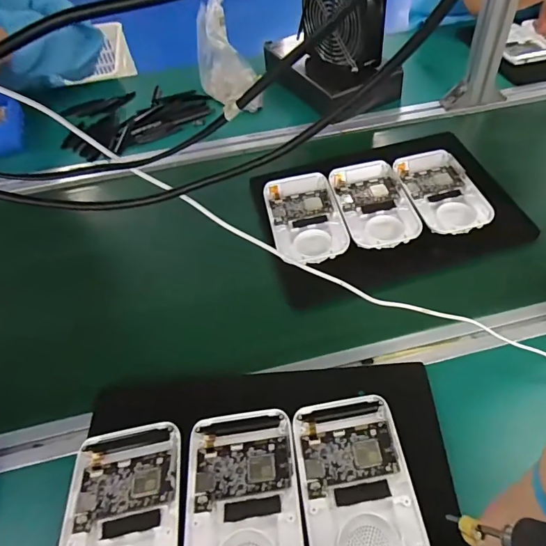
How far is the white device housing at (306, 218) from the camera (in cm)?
60.0
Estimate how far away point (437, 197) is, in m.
0.609
